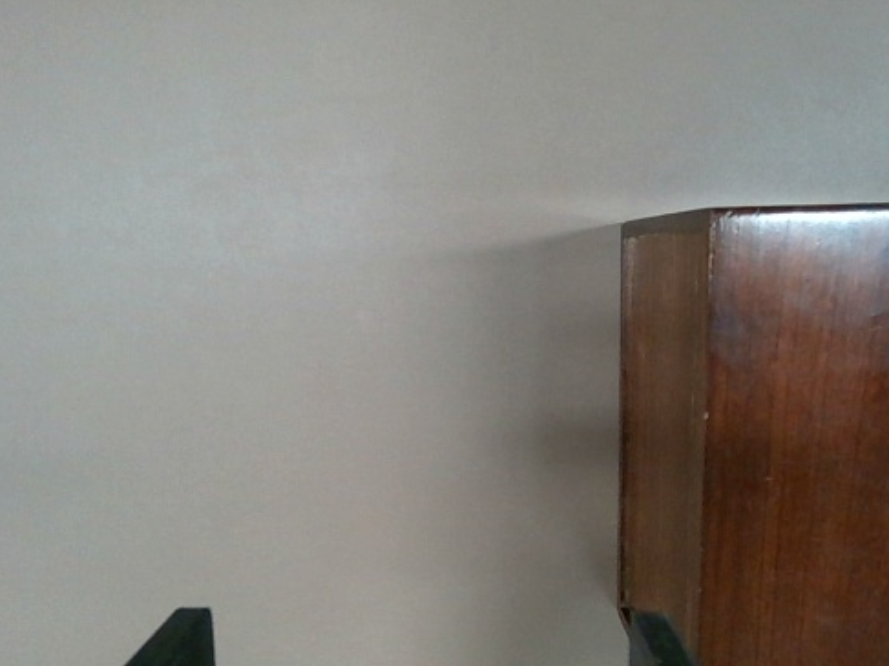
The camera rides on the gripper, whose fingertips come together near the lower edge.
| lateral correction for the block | Right |
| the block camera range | 407mm |
